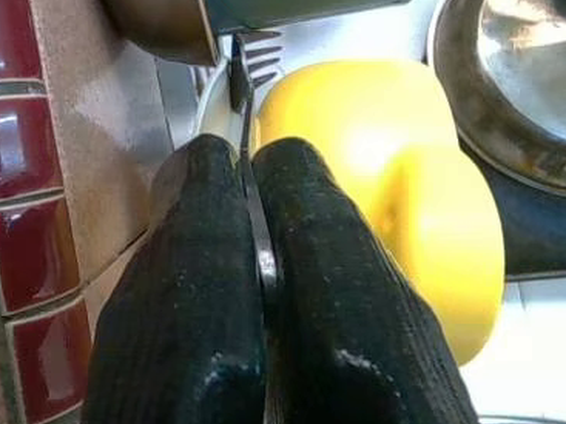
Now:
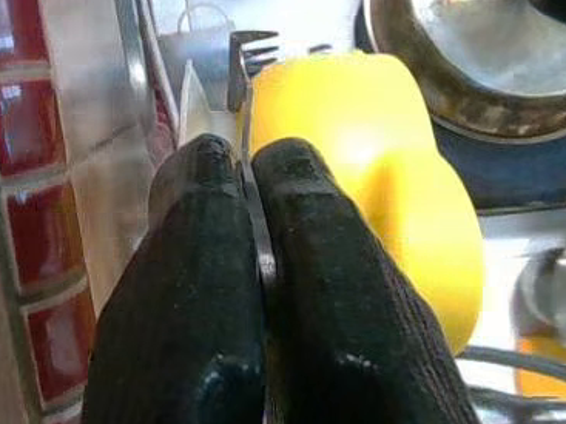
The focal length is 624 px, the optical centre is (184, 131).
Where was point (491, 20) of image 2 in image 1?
out of view
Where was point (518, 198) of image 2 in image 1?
out of view
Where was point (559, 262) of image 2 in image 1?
out of view
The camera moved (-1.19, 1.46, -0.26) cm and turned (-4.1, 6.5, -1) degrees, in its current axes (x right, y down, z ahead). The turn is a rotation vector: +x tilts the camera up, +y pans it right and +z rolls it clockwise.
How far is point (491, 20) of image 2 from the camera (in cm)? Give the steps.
Match in image 1: out of view, so can't triangulate
Estimated depth: about 61.6 cm
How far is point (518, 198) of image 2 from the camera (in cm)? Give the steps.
Match in image 1: out of view, so can't triangulate
Estimated depth: about 66.6 cm
